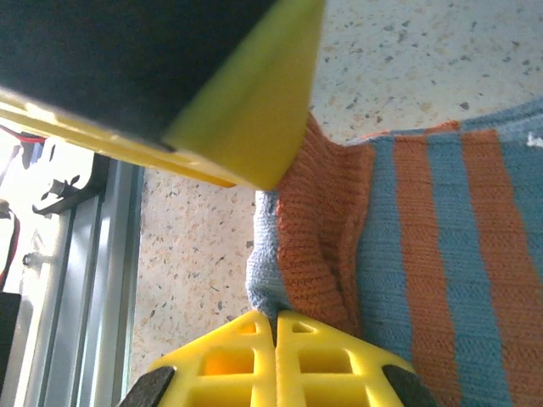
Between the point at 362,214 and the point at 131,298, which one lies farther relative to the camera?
the point at 131,298

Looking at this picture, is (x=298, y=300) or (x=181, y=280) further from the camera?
(x=181, y=280)

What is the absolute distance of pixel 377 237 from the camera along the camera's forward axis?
96 mm

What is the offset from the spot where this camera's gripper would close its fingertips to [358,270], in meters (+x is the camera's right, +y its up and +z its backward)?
(0.023, 0.016, -0.003)

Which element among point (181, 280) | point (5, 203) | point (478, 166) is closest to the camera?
point (478, 166)

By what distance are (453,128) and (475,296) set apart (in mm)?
50

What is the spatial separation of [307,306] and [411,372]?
0.101 ft

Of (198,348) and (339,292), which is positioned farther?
(339,292)

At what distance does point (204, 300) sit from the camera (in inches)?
5.31

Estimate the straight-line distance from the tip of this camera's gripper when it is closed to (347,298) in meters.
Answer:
0.021

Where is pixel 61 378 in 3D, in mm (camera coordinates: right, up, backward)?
(-109, -88, -169)

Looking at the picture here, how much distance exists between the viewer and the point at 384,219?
0.096 m

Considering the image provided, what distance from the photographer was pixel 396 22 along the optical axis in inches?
5.00

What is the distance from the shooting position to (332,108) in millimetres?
131

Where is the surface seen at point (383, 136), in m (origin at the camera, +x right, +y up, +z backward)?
(0.035, 0.022, -0.104)

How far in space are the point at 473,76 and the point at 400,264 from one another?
0.216 ft

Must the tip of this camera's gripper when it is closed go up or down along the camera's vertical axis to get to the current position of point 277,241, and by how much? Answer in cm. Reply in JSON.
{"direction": "up", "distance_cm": 2.6}

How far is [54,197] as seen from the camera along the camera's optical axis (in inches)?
8.46

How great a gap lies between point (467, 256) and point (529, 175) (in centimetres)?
2.6

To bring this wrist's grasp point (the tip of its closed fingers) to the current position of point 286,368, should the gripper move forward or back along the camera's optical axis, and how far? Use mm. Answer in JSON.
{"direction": "back", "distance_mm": 31}

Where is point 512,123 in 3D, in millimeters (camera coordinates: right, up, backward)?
(68, 24, -93)

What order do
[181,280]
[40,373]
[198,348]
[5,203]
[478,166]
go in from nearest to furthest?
[198,348] → [478,166] → [181,280] → [40,373] → [5,203]

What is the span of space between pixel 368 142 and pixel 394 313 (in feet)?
0.171

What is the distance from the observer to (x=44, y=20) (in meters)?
0.030

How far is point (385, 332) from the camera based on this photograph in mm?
89

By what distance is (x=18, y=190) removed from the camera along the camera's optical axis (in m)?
0.260

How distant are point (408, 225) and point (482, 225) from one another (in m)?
0.018
